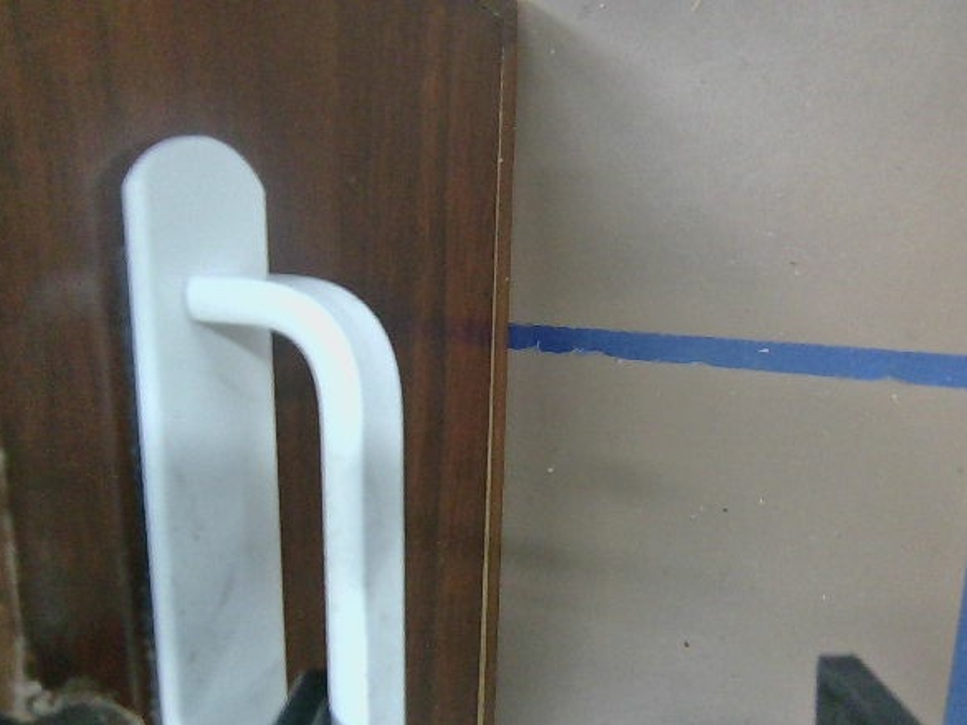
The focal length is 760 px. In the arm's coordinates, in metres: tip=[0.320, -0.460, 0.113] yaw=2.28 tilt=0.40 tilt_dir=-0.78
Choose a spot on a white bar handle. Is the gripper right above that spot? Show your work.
White bar handle: at (361, 494)
Spot straight below the gripper: (683, 526)
Offset right in the picture ≈ -0.020 m
Offset up in the picture ≈ 0.049 m
Picture right, in the arm's axes = (cos(yaw), sin(yaw)) = (cos(2.28), sin(2.28)) = (-0.651, 0.759)
Picture up, in the arm's axes = (-sin(yaw), cos(yaw)) = (-0.759, -0.651)
Move = offset right * picture right + offset up * picture up = -0.020 * (-0.651, 0.759) + 0.049 * (-0.759, -0.651) = (-0.024, -0.047) m
Target = tip + move = (0.320, -0.460) + (-0.024, -0.047) = (0.296, -0.507) m
Length of the move = sqrt((-0.024)^2 + (-0.047)^2) = 0.053 m
Lined up (within 0.02 m)? 0.053 >= 0.02, so no
